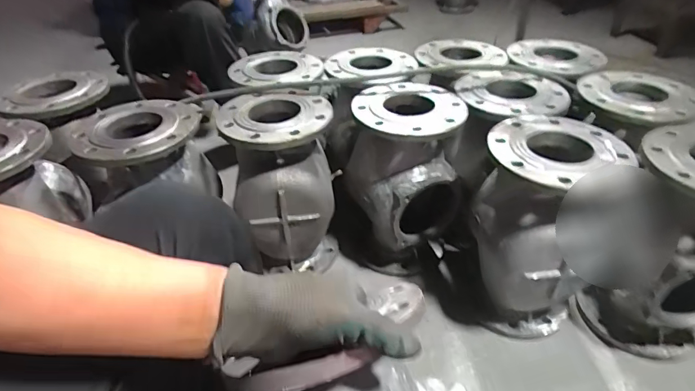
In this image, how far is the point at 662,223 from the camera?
65.0 centimetres

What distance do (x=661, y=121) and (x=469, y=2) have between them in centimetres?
182.0

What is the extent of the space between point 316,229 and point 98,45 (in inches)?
85.53

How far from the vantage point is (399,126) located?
736mm

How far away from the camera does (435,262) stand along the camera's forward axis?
3.214 ft

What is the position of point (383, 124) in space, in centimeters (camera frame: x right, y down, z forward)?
(6.3, -12.5, 74.0)

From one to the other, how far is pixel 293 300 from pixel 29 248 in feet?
0.598

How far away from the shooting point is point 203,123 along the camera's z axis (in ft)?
4.931

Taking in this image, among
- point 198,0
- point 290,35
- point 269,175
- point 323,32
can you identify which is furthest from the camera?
point 323,32

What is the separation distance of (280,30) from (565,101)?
115.6 cm

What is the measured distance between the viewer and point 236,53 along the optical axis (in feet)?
3.648

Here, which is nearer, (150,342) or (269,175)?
(150,342)

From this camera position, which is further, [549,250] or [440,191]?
[440,191]

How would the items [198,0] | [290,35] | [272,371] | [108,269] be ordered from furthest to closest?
1. [290,35]
2. [198,0]
3. [272,371]
4. [108,269]

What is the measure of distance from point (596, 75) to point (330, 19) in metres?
1.627

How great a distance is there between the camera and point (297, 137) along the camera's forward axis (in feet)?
2.366

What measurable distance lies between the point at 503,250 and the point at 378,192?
0.263 m

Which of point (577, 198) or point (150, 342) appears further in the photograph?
point (577, 198)

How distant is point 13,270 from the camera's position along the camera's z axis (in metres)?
0.275

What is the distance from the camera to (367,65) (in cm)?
98.9

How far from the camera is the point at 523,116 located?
75.1 centimetres

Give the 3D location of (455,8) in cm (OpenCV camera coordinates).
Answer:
(61.3, -106.4, 237.0)

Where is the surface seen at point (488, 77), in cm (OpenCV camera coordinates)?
(30.2, -25.3, 89.6)
